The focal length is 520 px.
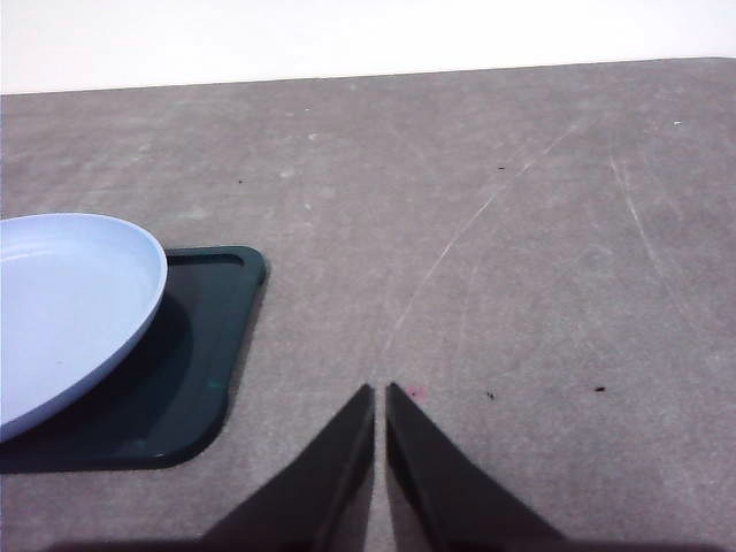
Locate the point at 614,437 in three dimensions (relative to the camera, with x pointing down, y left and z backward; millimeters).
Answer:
(72, -105, -231)

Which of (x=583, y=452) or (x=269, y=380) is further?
(x=269, y=380)

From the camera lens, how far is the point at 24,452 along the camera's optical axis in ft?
0.76

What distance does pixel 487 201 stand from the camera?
0.40m

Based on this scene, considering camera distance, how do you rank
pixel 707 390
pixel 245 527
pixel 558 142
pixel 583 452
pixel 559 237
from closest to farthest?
pixel 245 527 < pixel 583 452 < pixel 707 390 < pixel 559 237 < pixel 558 142

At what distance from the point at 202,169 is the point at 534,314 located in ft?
1.06

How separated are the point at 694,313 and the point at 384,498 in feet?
0.67

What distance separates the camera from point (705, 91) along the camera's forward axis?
22.50 inches

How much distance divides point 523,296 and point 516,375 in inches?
2.52

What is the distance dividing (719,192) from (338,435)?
1.349ft

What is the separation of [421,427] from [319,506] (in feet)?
0.10

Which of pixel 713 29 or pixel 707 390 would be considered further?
pixel 713 29

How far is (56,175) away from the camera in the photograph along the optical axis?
18.56 inches

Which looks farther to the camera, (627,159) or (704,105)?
(704,105)

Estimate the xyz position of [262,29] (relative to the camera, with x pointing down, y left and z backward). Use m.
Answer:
(-0.295, 0.138, -0.628)

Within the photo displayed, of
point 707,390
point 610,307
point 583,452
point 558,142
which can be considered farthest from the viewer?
point 558,142

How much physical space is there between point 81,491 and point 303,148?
0.35m

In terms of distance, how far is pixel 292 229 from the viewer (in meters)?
0.38

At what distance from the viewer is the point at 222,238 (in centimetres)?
37.6

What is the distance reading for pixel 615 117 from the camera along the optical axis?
522 mm

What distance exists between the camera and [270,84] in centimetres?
65.8

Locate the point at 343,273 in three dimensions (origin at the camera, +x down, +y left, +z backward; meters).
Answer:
(-0.001, 0.023, -0.337)

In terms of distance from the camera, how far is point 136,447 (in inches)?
9.10
